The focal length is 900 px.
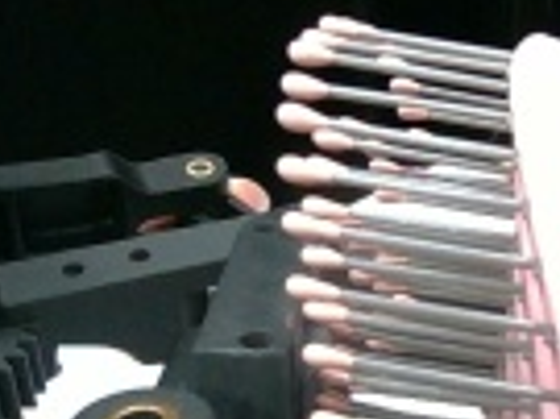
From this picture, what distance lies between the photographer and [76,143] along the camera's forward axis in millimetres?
1254

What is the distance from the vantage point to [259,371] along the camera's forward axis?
0.076 metres

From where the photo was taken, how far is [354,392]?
83 millimetres

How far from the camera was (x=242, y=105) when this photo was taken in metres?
1.380

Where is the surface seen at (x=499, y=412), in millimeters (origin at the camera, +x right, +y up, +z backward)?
(21, -19, -82)

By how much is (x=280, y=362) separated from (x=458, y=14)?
60.65 inches

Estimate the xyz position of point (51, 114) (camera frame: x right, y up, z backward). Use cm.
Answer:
(-29.2, 12.2, -121.9)

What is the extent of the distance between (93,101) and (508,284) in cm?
119.8

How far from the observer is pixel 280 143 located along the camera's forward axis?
143.9 centimetres

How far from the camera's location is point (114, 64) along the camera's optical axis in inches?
49.06

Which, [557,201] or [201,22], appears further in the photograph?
[201,22]

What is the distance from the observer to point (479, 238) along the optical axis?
0.092 meters

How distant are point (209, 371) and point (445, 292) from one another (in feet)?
0.090

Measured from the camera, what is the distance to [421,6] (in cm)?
150.3
